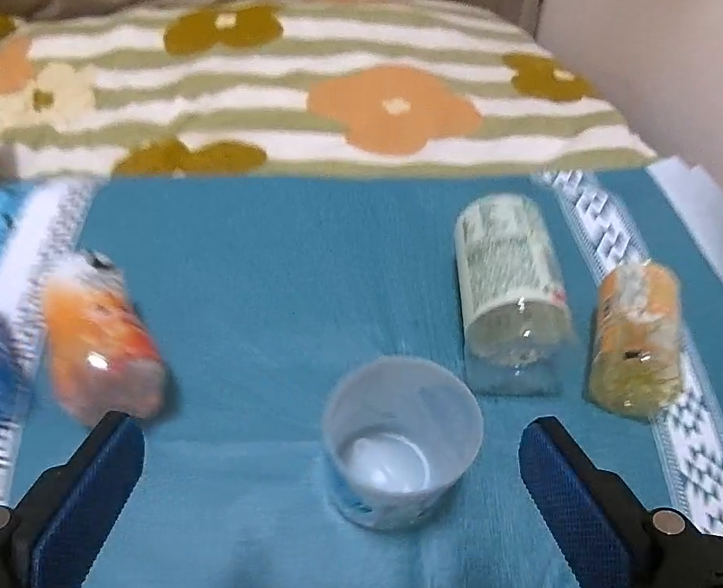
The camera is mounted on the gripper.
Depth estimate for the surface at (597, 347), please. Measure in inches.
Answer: 10.6 in
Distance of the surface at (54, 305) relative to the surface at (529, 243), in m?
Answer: 0.264 m
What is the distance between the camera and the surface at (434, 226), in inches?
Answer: 14.0 in
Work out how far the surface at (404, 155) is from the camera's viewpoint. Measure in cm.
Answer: 70.8 cm
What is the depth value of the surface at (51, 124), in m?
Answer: 0.712 m
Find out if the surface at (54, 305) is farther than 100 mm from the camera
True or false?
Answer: true
